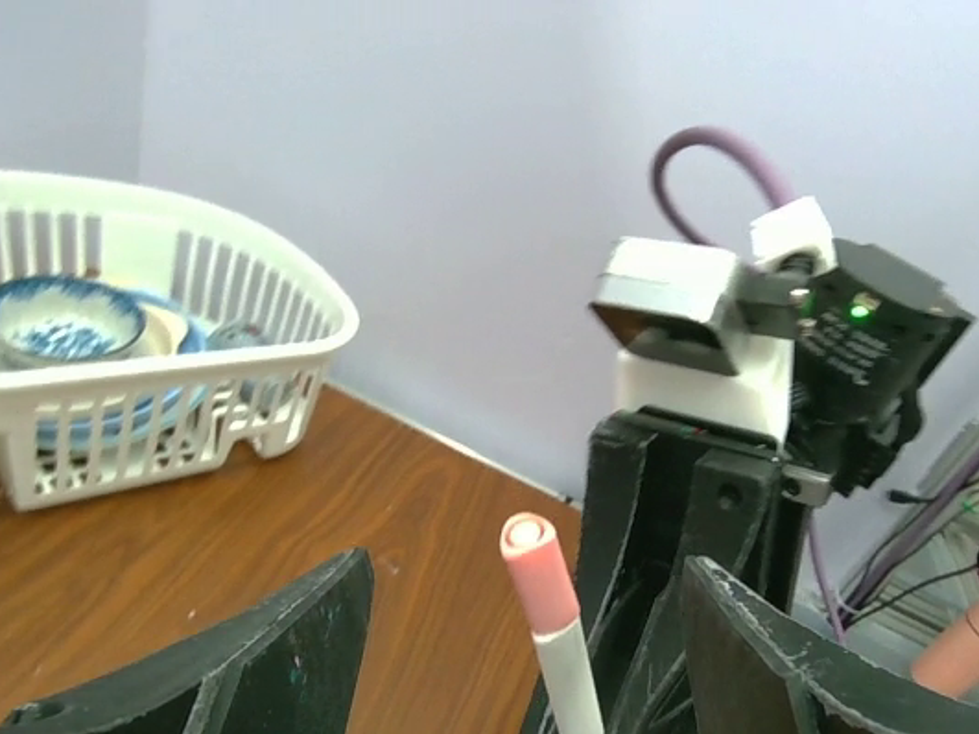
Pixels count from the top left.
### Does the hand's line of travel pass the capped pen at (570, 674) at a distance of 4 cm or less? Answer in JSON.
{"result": false}

